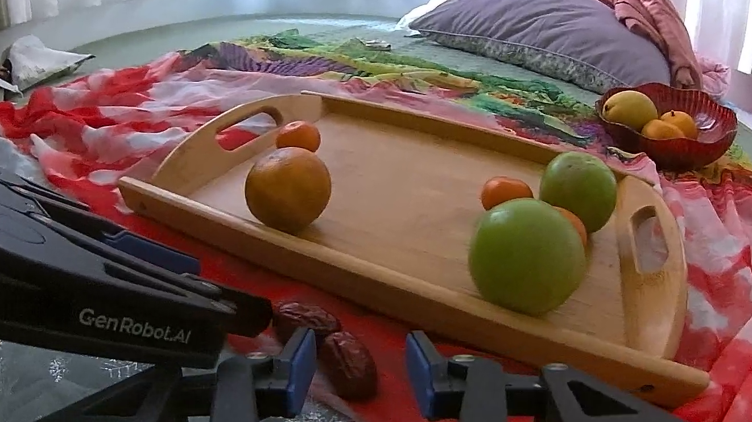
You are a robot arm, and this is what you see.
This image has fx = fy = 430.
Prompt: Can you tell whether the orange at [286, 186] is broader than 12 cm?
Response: No.

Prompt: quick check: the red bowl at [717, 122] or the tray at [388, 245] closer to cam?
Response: The tray.

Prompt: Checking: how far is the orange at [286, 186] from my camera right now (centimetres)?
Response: 23.3 cm.

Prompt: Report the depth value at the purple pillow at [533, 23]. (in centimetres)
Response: 84.0 cm.

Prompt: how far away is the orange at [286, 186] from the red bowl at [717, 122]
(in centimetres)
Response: 58.5 cm.

